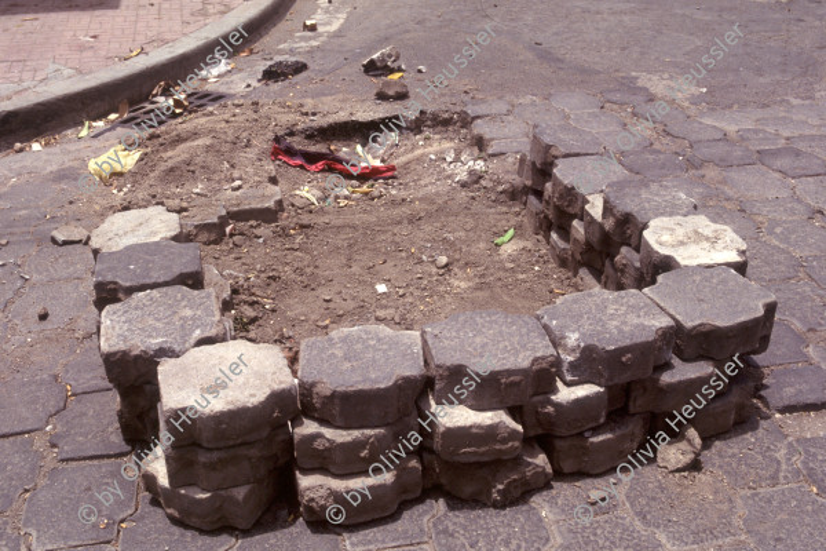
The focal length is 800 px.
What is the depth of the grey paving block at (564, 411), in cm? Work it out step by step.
Edges: (521, 409), (608, 407)
Physical span ~ 35.4 cm
Apparent span = sqrt((608 - 521)**2 + (409 - 407)**2) = 87 px
Distance from the camera = focal length * physical span / apparent span = 800 * 35.4 / 87 = 325.5 cm
